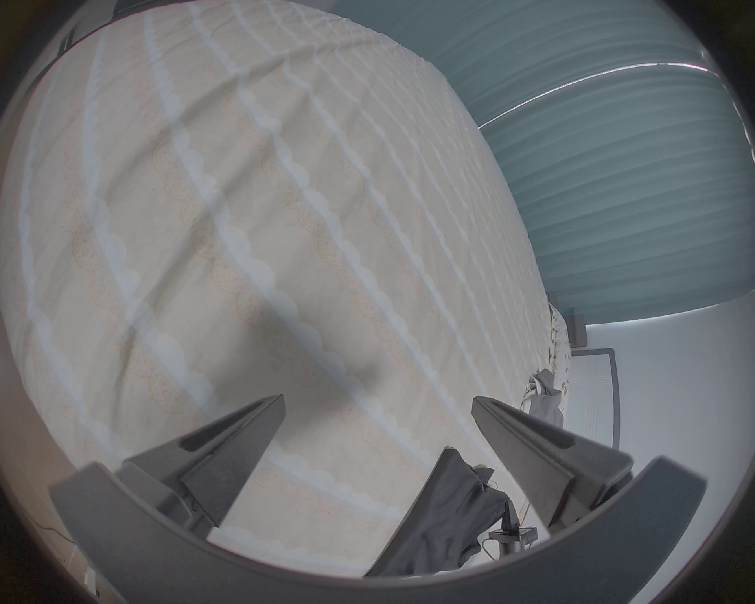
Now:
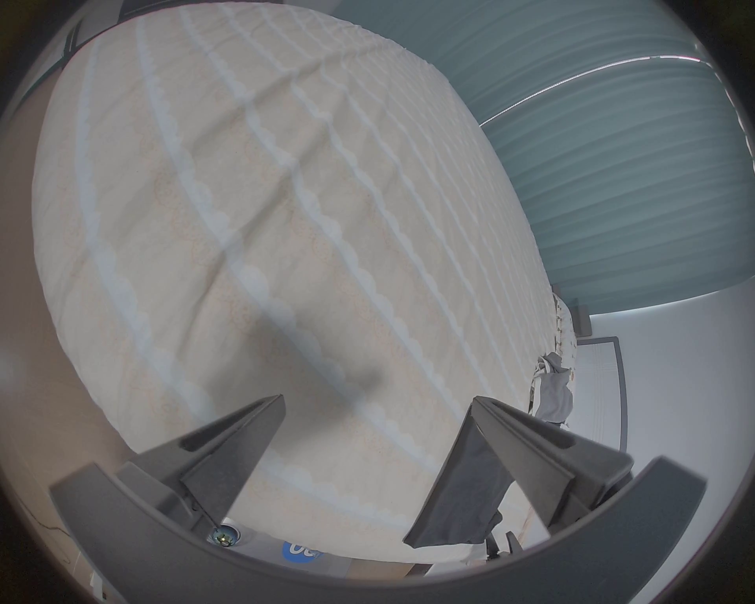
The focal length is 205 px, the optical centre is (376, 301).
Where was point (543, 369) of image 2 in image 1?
[533, 390]
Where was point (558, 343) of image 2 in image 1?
[552, 357]
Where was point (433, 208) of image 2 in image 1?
[410, 228]
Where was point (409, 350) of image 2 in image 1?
[363, 409]
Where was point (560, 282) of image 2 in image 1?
[556, 291]
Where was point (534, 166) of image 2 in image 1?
[534, 171]
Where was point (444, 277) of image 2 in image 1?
[418, 313]
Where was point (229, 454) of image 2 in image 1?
on the gripper
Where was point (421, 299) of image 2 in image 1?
[383, 347]
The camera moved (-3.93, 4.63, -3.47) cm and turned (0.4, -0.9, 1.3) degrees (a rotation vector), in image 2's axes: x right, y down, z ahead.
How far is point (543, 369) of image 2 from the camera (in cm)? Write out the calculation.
Match in image 1: (533, 390)
Lens distortion: too large to triangulate
Depth by eye ≈ 52.8 cm
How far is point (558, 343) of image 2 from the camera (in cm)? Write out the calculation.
Match in image 1: (552, 357)
Lens distortion: too large to triangulate
Depth by eye ≈ 87.8 cm
